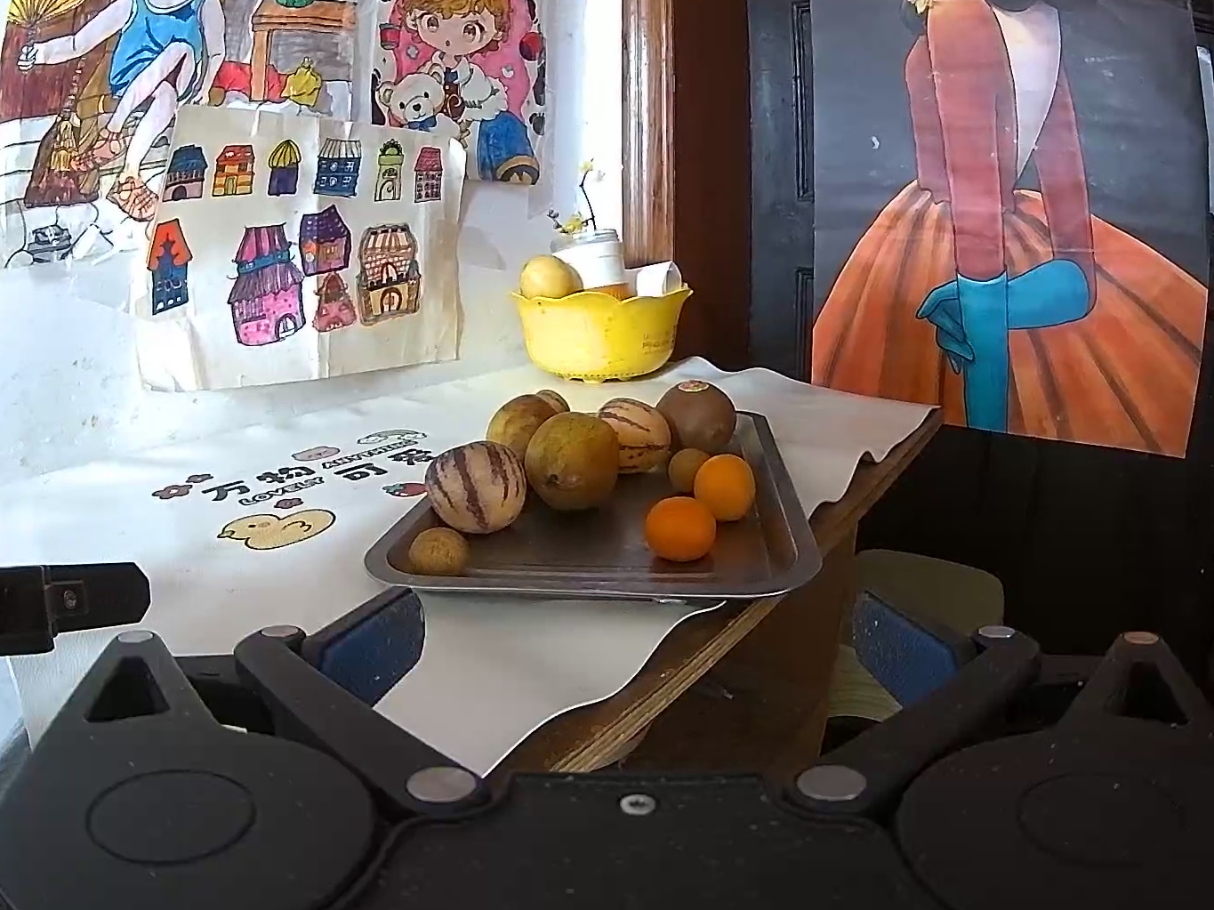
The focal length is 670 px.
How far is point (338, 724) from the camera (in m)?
0.063
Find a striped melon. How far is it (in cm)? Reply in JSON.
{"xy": [476, 487], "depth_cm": 32.7}
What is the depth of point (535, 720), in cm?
20.2
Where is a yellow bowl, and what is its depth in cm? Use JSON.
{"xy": [600, 336], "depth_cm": 69.4}
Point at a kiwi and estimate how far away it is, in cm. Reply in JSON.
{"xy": [695, 416], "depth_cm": 44.5}
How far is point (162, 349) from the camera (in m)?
0.463
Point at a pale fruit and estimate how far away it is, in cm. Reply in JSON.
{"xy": [549, 278], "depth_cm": 67.6}
